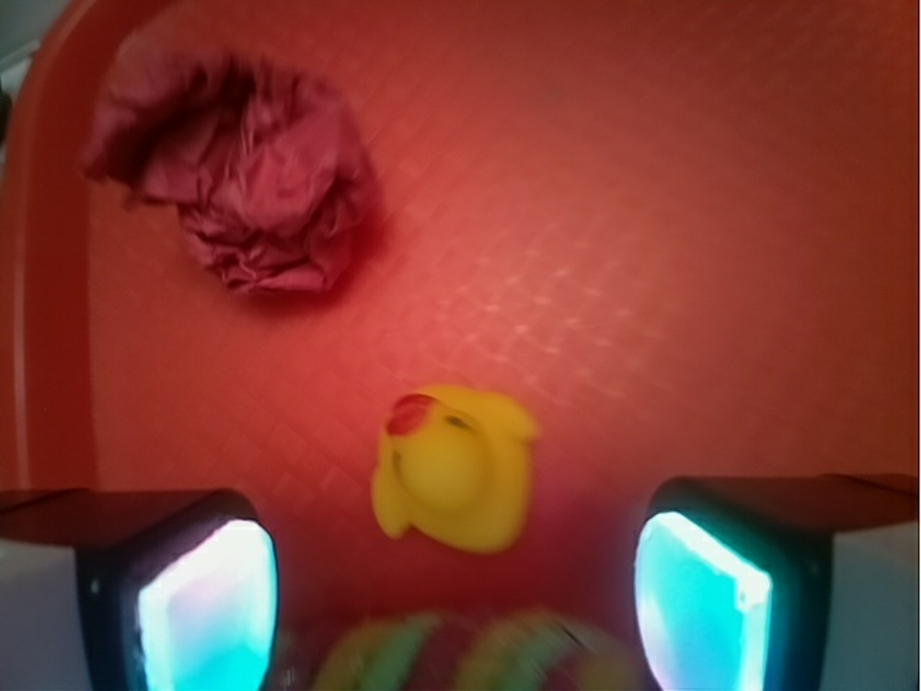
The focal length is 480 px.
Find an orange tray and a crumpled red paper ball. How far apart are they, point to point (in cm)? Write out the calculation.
Orange tray: pixel (691, 216), depth ≈ 11.4 cm
Crumpled red paper ball: pixel (238, 166), depth ≈ 9.2 cm
Difference in the image plane ≈ 10.2 cm
Depth difference = 11.4 - 9.2 = 2.2 cm
Total distance = √(difference in the image plane² + depth difference²) = √(10.2² + 2.2²) = 10.4 cm
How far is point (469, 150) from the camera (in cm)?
12.1
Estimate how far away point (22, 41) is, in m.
0.156
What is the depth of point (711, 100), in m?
0.118
